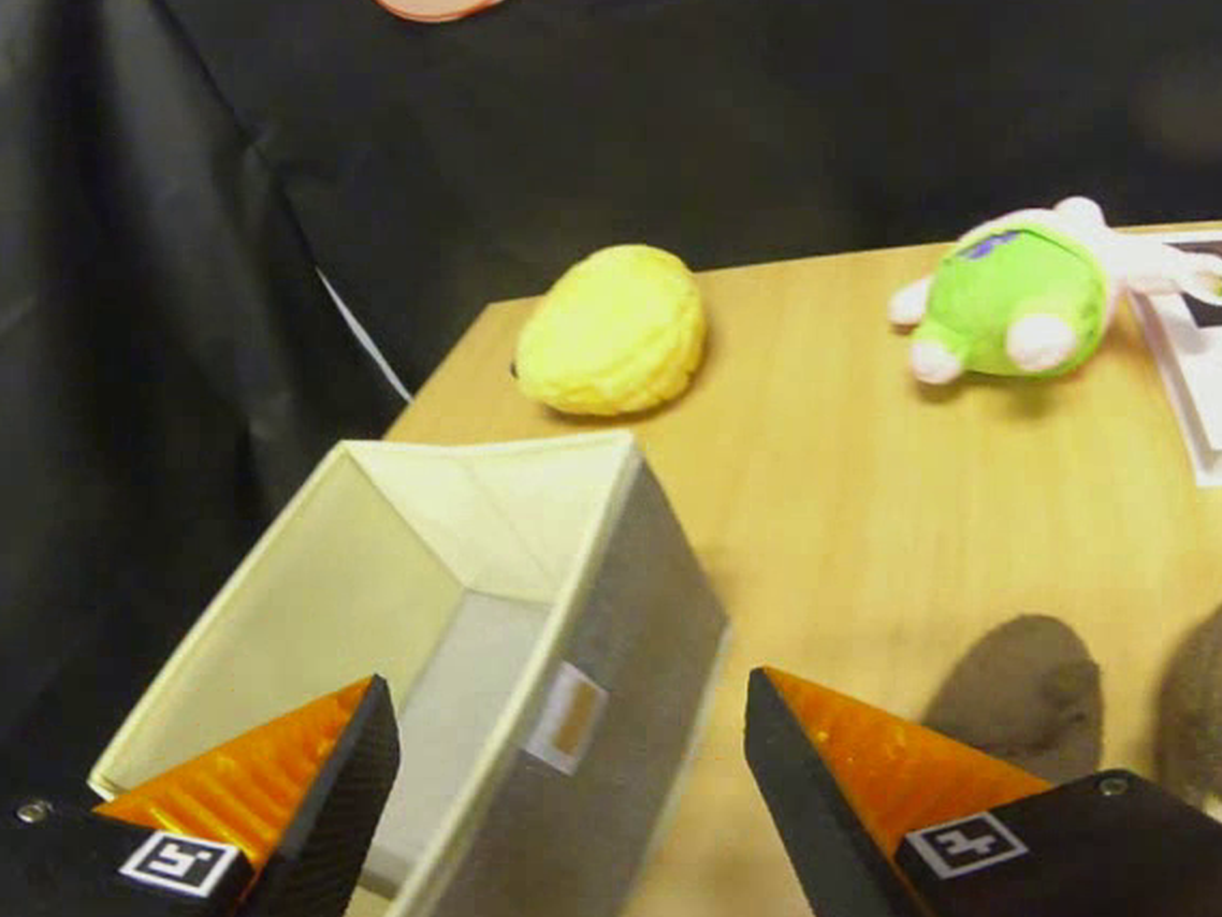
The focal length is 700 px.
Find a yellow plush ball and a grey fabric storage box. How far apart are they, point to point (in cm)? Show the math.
Yellow plush ball: at (615, 333), depth ~ 51.6 cm
Grey fabric storage box: at (585, 709), depth ~ 22.1 cm
Difference in the image plane ~ 17.8 cm
Depth difference = 51.6 - 22.1 = 29.5 cm
Total distance = sqrt(difference in the image plane**2 + depth difference**2) = sqrt(17.8**2 + 29.5**2) = 34.5 cm
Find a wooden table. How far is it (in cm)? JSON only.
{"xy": [888, 497], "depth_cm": 39.7}
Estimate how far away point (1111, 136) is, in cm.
47.4
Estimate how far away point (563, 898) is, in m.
0.198
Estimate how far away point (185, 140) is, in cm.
82.3
